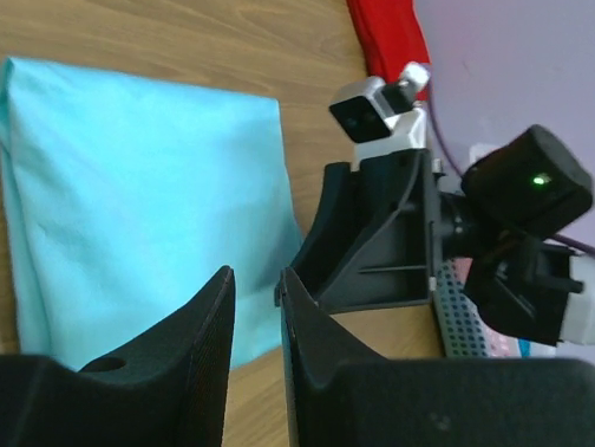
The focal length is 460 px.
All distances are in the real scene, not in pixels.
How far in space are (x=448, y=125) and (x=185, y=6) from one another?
22.47 inches

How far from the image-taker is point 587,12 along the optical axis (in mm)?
691

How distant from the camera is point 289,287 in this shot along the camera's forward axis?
0.405ft

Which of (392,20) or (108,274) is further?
(392,20)

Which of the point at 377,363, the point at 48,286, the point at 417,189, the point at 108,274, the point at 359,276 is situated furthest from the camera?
the point at 417,189

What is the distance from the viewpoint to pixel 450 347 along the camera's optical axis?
0.638m

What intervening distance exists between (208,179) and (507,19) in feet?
2.137

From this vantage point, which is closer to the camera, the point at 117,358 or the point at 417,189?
the point at 117,358

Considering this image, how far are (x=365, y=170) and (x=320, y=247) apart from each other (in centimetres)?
6.8

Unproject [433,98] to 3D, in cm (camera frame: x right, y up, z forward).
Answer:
(24.0, 22.0, 82.4)

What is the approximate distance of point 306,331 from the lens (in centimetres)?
9.2

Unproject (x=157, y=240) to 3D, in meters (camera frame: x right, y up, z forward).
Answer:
(-0.083, -0.010, 0.270)

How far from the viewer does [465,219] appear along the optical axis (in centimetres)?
35.8

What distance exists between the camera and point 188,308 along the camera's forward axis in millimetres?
106

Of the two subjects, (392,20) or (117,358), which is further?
(392,20)

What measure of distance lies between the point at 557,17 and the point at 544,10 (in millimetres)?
23

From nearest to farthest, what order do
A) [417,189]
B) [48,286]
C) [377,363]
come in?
[377,363] < [48,286] < [417,189]

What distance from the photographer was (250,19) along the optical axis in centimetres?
43.9

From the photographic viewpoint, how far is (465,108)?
2.620 ft

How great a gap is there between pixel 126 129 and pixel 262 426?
238 mm

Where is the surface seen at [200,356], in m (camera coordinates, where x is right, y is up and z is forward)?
(-0.017, -0.023, 0.081)

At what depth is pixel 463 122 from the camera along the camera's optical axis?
80.4 centimetres

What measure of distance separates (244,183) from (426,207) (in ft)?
0.447
